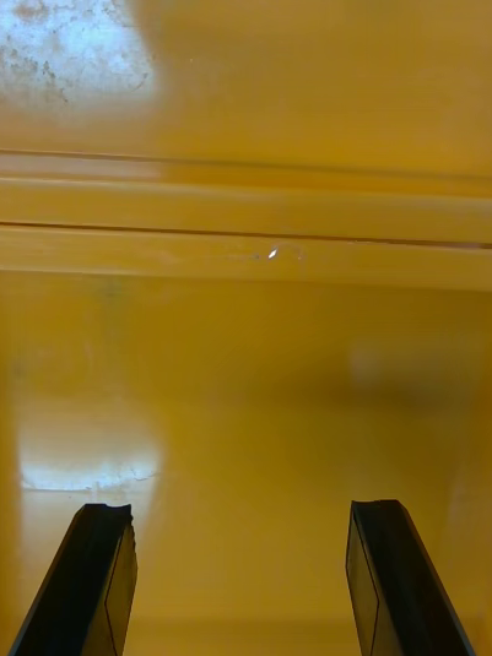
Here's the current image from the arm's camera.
the surface at column 91, row 16 camera distance (centimetres) = 18.3
the surface at column 265, row 595 z-depth (centimetres) = 29.7
nearer the camera, the surface at column 407, row 483 or the yellow bins at column 260, row 231 = yellow bins at column 260, row 231
